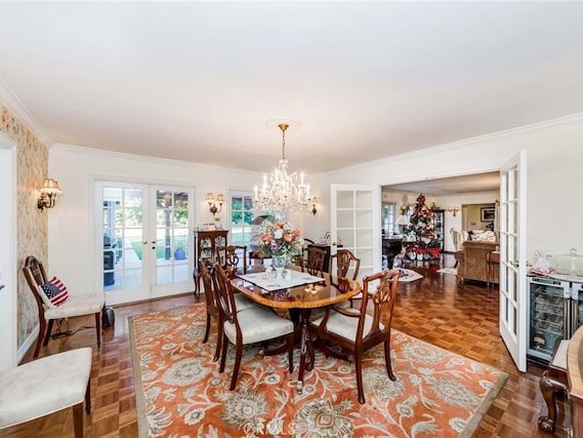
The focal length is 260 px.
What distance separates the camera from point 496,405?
189 cm

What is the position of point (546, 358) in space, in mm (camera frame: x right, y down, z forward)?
(2311, 1261, 2345)

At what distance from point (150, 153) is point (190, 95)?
2.31 metres

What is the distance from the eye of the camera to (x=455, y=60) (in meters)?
1.69

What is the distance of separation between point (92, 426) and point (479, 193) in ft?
36.3

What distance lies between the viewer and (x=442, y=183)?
6.82 meters

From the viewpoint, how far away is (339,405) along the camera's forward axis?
189 centimetres

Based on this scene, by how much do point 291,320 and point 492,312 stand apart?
3139 millimetres

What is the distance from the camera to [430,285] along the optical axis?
527 cm

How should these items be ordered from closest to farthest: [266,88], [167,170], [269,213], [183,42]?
[183,42]
[266,88]
[167,170]
[269,213]

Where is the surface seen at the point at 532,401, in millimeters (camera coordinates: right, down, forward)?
(1778, 1346, 1914)

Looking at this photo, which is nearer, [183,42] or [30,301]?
[183,42]

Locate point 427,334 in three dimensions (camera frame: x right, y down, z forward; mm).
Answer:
(1581, 1341, 3026)

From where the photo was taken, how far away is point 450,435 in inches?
64.1

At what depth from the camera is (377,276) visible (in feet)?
6.43

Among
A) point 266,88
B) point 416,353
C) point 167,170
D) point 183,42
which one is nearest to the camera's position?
point 183,42

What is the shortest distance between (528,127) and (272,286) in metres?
3.26

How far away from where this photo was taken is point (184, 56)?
169 centimetres

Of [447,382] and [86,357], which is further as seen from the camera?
[447,382]

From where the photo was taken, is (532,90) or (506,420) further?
(532,90)

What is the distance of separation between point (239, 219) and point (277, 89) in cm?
357

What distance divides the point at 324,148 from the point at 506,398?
3217 mm

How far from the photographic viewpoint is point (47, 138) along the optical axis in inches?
133
